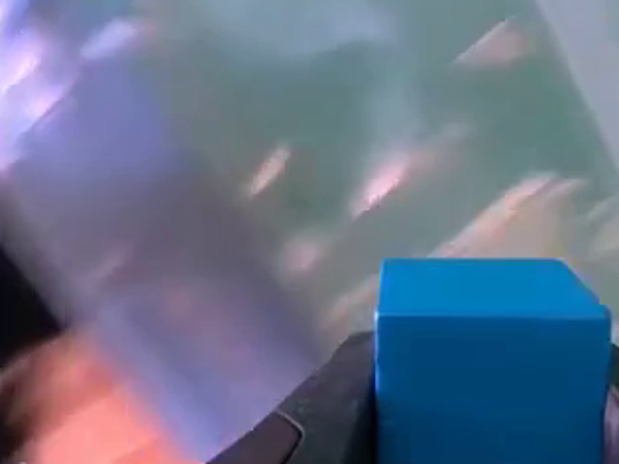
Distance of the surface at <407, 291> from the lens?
Somewhere near 8.9 centimetres.
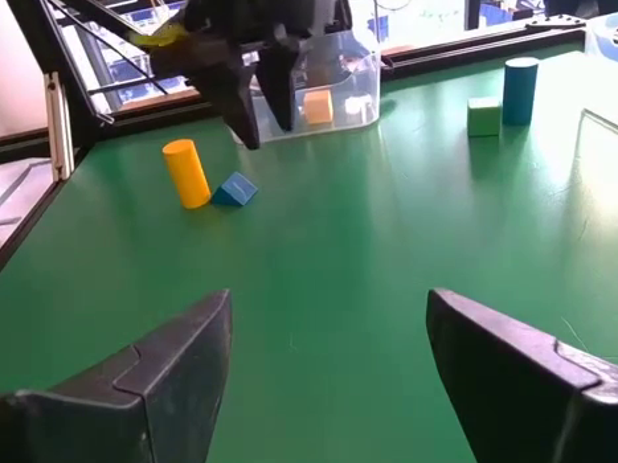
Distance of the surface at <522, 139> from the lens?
Somewhere near 44.0 centimetres.
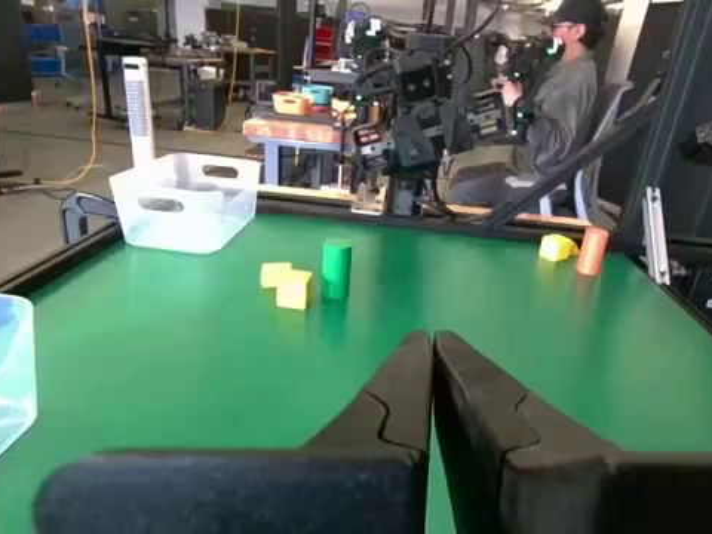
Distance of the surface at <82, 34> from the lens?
Somewhere near 478.8 centimetres.
